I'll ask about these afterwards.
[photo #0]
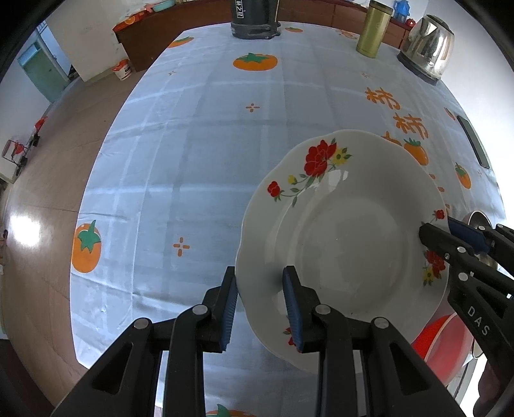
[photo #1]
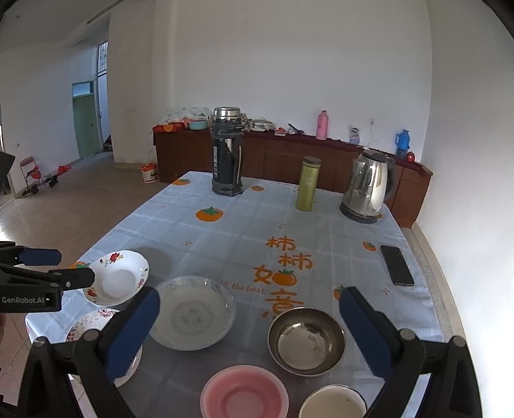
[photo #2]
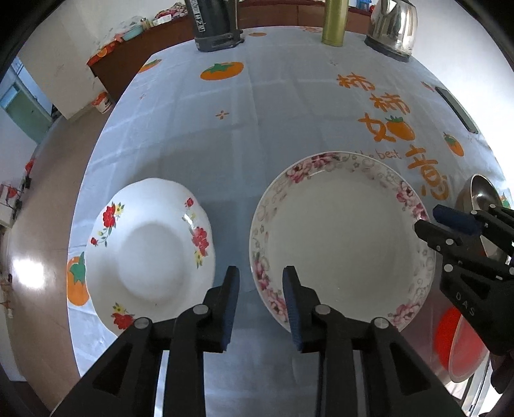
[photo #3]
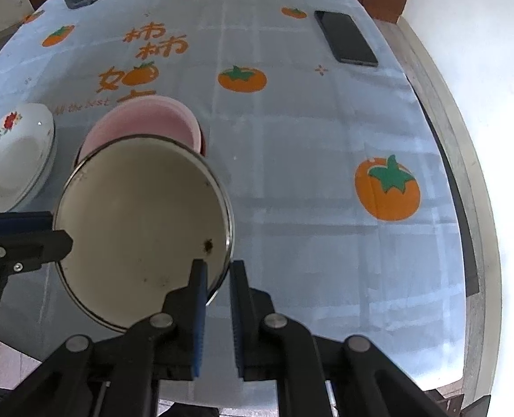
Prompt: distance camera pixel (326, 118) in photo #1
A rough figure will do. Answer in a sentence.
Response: The camera sees pixel (326, 118) in photo #1 at a depth of 2.31 m.

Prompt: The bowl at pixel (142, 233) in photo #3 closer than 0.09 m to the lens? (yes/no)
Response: No

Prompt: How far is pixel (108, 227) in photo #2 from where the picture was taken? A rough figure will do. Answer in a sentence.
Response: The range from the camera to pixel (108, 227) in photo #2 is 0.19 m.

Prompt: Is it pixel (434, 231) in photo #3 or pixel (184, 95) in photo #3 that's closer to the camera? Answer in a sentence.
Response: Comparing pixel (434, 231) in photo #3 and pixel (184, 95) in photo #3, the smaller distance from the camera belongs to pixel (434, 231) in photo #3.

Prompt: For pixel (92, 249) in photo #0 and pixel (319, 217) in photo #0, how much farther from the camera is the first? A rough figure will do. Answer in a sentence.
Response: Relative to the camera, pixel (92, 249) in photo #0 is deeper than pixel (319, 217) in photo #0 by 0.07 m.

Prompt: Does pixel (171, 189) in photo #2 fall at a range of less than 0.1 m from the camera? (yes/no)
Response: No

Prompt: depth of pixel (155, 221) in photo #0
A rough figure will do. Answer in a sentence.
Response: The z-distance from the camera to pixel (155, 221) in photo #0 is 0.22 m.

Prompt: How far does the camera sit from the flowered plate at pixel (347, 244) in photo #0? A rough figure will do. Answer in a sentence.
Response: The range from the camera to the flowered plate at pixel (347, 244) in photo #0 is 0.14 m.

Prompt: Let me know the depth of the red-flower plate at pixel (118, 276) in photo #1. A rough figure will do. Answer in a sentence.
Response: Along the camera's viewing axis, the red-flower plate at pixel (118, 276) in photo #1 is 0.42 m out.

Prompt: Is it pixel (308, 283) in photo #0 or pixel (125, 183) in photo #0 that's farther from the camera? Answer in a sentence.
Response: Depth comparison of pixel (308, 283) in photo #0 and pixel (125, 183) in photo #0: the farther is pixel (125, 183) in photo #0.

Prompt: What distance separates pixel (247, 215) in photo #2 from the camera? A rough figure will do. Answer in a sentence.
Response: The distance from the camera to pixel (247, 215) in photo #2 is 0.20 m.

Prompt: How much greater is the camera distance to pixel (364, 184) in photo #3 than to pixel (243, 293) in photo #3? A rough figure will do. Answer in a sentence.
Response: The distance from the camera to pixel (364, 184) in photo #3 exceeds that to pixel (243, 293) in photo #3 by 0.18 m.

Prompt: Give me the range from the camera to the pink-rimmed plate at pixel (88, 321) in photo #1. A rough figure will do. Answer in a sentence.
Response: In camera coordinates, the pink-rimmed plate at pixel (88, 321) in photo #1 has a depth of 0.28 m.

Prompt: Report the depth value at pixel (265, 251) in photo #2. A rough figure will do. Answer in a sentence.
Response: In camera coordinates, pixel (265, 251) in photo #2 has a depth of 0.16 m.

